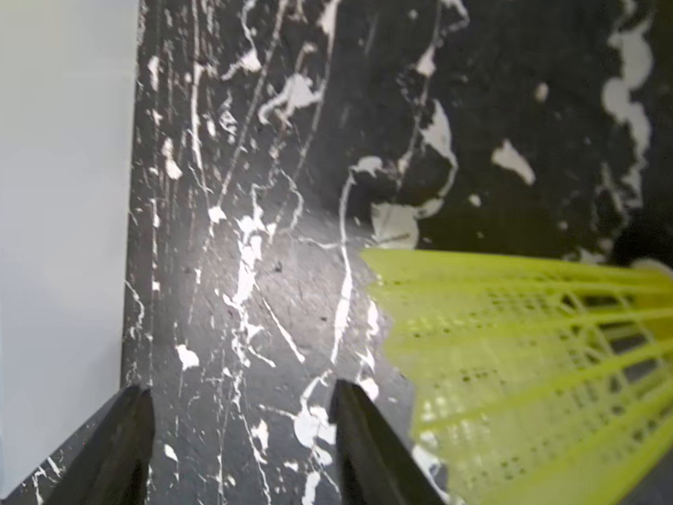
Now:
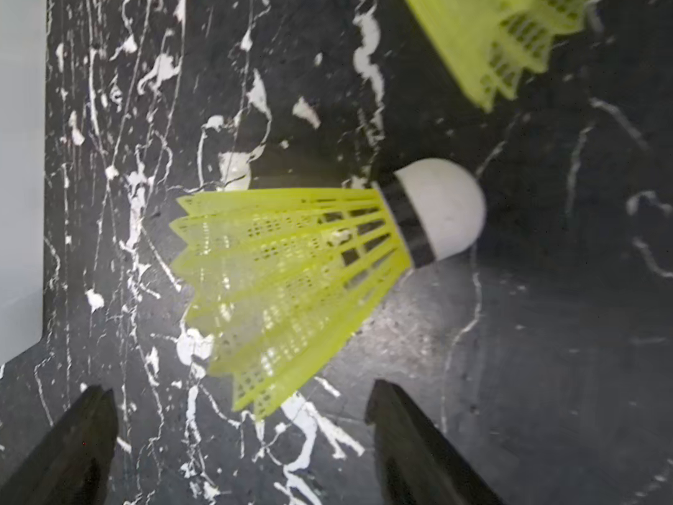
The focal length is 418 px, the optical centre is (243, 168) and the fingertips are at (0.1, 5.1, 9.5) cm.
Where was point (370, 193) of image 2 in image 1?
[657, 279]
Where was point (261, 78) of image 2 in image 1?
[446, 113]
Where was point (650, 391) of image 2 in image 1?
out of view
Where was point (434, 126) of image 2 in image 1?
out of view
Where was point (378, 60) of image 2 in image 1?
[645, 98]
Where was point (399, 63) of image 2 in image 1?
out of view
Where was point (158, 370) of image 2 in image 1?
[267, 447]
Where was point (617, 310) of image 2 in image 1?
out of view
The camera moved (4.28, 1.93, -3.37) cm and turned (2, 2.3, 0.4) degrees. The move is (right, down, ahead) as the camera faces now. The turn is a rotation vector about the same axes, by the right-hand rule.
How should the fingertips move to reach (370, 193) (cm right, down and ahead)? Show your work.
Same point in image 1: (657, 279)
Lens distortion: small
With the camera's turn undone = (657, 279) rotated by (-2, -2.3, -0.4) degrees = (629, 287)
Shift in x = 629 - 370 = 259 px
Pixels from centre = 629 - 243 = 386 px
Depth = (focal length * move right - pixels from centre * move ahead) / shift = (418 * 4.28 - 386 * (-3.37)) / 259 = (1789.04 - (-1300.82)) / 259 = 3089.86 / 259 = 11.9 cm
Right of the camera = (x - centre x) * depth / focal length = (370 - 243) * 11.9 / 418 = 3.6 cm
Down from the camera = (y - centre y) * depth / focal length = (193 - 168) * 11.9 / 418 = 0.7 cm
From the fingertips = (right, down, depth) - fingertips = (3.6, 0.7, 11.9) - (0.1, 5.1, 9.5) = (3.5, -4.4, 2.4) cm
Between the fingers? no
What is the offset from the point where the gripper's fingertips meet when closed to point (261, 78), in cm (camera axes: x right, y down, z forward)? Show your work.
Same point in image 1: (446, 113)
Lens distortion: small
With the camera's turn undone = (446, 113) rotated by (-2, -2.3, -0.4) degrees = (425, 127)
Shift in x = 425 - 261 = 164 px
Pixels from centre = 425 - 243 = 182 px
Depth = (focal length * move right - pixels from centre * move ahead) / shift = (418 * 4.28 - 182 * (-3.37)) / 164 = (1789.04 - (-613.34)) / 164 = 2402.38 / 164 = 14.6 cm
Right of the camera ≈ 0.6 cm
Down from the camera ≈ -2.9 cm
From the fingertips = (right, down, depth) - fingertips = (0.6, -2.9, 14.6) - (0.1, 5.1, 9.5) = (0.5, -8.0, 5.1) cm
Between the fingers? no
